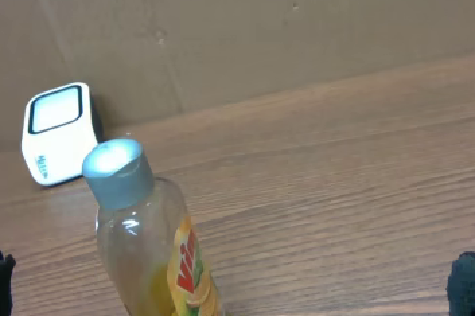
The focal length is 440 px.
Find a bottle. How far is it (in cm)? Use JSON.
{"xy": [156, 266], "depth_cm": 22.2}
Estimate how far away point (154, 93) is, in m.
0.653
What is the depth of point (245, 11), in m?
0.587
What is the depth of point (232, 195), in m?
0.436
